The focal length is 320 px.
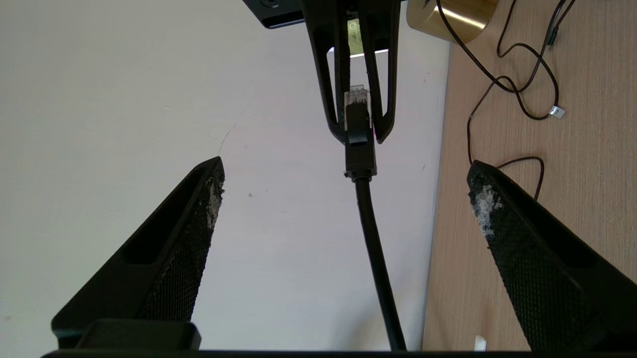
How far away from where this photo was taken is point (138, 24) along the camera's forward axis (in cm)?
46.1

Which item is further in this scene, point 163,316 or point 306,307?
point 306,307

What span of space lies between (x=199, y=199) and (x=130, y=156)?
40.8 centimetres

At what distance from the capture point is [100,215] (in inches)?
16.77

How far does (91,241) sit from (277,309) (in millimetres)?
267

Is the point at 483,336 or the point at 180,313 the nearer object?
the point at 180,313

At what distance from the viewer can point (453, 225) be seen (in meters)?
0.518

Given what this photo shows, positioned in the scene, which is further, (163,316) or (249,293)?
(249,293)

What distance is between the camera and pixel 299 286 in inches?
19.27

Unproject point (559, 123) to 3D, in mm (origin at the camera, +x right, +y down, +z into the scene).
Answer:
(286, -71, 382)

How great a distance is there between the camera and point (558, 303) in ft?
0.256

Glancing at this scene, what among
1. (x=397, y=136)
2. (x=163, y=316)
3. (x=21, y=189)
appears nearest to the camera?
(x=163, y=316)

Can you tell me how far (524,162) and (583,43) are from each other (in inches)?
5.86

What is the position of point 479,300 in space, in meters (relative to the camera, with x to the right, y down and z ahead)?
(0.220, 0.161, 0.440)

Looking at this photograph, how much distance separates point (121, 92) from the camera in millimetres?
447

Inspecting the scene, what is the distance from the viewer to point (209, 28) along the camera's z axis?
1.606 feet

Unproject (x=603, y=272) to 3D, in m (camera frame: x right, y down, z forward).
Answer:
(0.068, 0.022, 0.076)

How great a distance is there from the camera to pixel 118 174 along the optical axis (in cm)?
43.6

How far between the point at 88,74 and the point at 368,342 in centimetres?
56.7

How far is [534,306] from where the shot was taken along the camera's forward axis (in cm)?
8.7

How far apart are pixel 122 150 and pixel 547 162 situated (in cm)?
54.7

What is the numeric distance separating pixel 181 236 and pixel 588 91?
1.466 ft

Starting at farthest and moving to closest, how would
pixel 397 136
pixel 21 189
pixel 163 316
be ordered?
pixel 397 136, pixel 21 189, pixel 163 316
